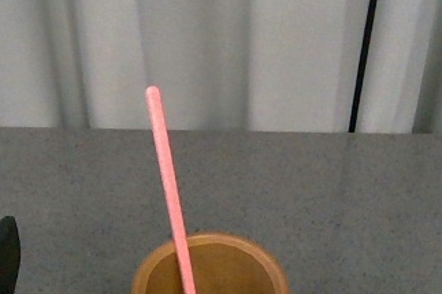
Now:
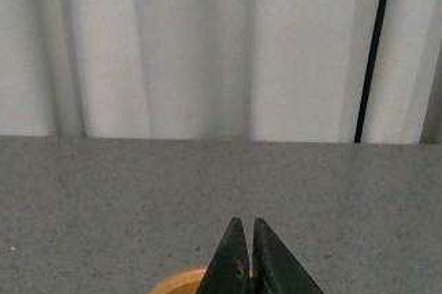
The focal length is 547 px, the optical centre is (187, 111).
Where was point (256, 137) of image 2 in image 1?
[254, 127]
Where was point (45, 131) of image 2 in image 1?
[51, 123]
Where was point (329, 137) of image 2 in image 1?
[324, 126]
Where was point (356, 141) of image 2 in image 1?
[350, 130]
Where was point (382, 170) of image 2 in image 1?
[374, 157]
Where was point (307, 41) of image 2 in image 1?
[301, 34]
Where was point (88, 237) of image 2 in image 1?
[92, 220]
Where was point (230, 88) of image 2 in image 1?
[228, 80]
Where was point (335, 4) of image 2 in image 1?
out of view
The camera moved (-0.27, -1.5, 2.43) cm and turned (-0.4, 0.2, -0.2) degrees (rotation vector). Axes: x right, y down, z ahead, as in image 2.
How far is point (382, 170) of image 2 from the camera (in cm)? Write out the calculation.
Same point in image 1: (374, 157)
Lens distortion: small
With the camera's turn undone = (374, 157) rotated by (0.4, -0.2, 0.2) degrees = (372, 154)
Disparity in y = 154 − 170 = -16 px
Pixels from centre = 154 − 111 = 43 px
Depth = (focal length × move down − pixels from centre × move ahead) / disparity = (547 × (-1.5) − 43 × 2.43) / (-16) = (-820.5 − 104.49) / (-16) = -924.99 / (-16) = 57.8 cm
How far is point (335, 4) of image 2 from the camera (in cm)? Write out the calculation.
Same point in image 1: out of view, so can't triangulate
Depth by eye ≈ 54.2 cm
